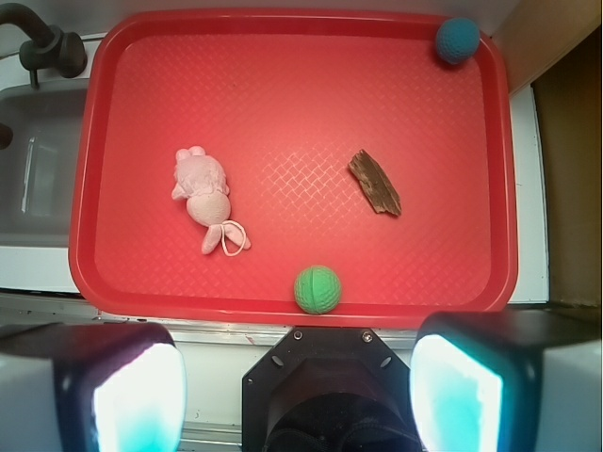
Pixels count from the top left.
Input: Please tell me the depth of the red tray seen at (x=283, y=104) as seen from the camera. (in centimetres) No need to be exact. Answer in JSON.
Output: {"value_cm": 33}
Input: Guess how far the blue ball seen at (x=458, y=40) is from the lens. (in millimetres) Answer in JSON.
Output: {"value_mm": 298}
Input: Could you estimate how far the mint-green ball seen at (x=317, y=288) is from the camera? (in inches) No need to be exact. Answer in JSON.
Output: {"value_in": 11}
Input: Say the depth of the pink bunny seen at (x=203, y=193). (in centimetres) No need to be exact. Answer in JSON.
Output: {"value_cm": 30}
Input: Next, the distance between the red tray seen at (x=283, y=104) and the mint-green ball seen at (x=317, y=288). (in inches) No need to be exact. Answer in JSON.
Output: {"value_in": 8}
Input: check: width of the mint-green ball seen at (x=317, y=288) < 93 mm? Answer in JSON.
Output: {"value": true}
